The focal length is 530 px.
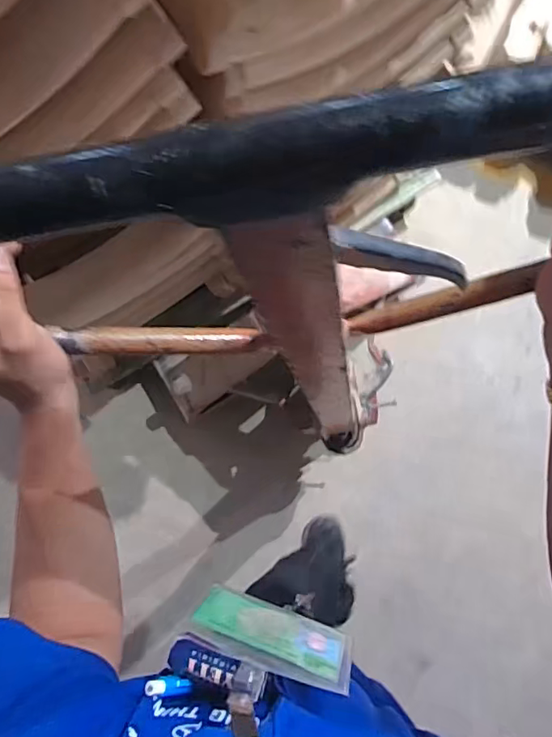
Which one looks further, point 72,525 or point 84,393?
point 84,393

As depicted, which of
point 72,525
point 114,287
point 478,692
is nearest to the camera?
point 72,525

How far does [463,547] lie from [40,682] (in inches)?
47.20

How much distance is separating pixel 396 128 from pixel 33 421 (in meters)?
0.291

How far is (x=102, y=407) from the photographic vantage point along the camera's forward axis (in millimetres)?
1395

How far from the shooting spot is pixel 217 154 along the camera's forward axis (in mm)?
184

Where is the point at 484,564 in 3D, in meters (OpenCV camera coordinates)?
(0.512, 0.482, 1.306)

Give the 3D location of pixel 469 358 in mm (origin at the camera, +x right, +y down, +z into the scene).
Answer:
(468, -24, 1285)

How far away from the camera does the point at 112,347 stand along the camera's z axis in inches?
14.73

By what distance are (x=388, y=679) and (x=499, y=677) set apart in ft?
0.859

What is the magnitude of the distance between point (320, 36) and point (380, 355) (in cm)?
68.2

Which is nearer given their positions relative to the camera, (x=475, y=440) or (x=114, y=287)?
(x=114, y=287)

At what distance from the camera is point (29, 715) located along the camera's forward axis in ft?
1.013

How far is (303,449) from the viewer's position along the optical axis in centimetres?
138.0

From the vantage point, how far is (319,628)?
13.59 inches

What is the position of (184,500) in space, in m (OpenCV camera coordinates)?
(-0.244, 0.351, 1.411)

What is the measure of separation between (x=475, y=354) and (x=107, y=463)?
3.213 ft

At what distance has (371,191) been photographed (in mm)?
1210

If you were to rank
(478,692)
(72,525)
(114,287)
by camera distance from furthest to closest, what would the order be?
(478,692)
(114,287)
(72,525)

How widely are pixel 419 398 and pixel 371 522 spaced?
0.345 metres

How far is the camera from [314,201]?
20.9 cm

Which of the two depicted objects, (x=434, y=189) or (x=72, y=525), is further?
(x=434, y=189)

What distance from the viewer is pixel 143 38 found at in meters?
0.502
